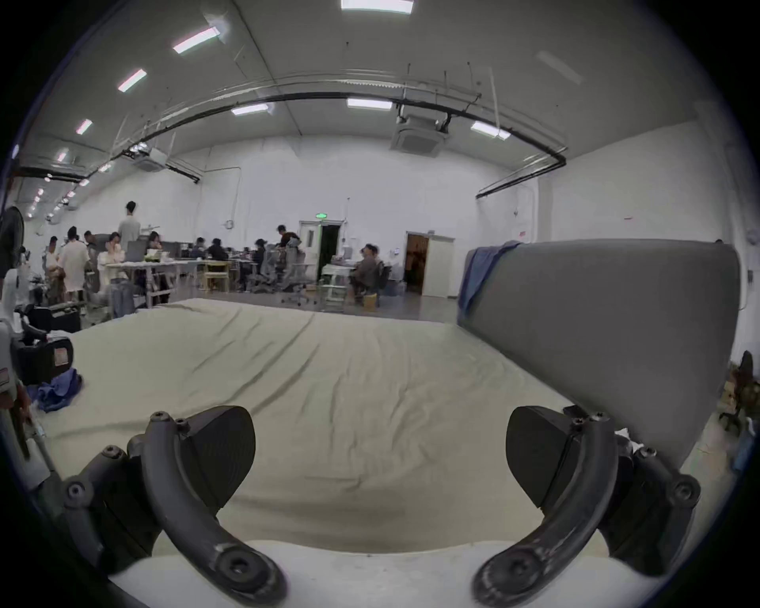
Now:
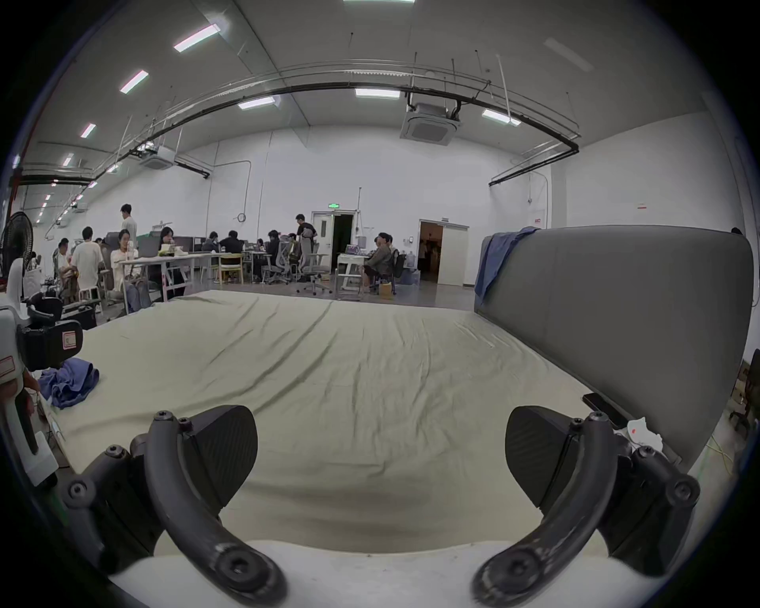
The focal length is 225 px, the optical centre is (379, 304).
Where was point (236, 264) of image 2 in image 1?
[221, 272]
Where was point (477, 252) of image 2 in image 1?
[461, 265]
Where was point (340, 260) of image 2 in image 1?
[325, 271]
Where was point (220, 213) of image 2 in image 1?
[208, 219]
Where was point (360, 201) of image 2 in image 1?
[347, 211]
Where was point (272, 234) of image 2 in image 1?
[259, 243]
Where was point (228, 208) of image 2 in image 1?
[217, 214]
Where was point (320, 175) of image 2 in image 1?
[308, 184]
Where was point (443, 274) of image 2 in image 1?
[428, 286]
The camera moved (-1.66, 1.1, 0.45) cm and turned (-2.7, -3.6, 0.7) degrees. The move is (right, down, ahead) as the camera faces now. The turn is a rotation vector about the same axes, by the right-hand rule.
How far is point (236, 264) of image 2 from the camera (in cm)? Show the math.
In image 1: (221, 272)
Lens distortion: too large to triangulate
Depth ≈ 465.7 cm
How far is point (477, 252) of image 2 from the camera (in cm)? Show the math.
In image 1: (461, 265)
Lens distortion: small
With the camera's turn undone = (461, 265) rotated by (2.7, 3.6, -0.7) degrees = (478, 252)
Parallax in x = 478 − 477 = 1 px, too small to triangulate
Depth ≈ 711.6 cm
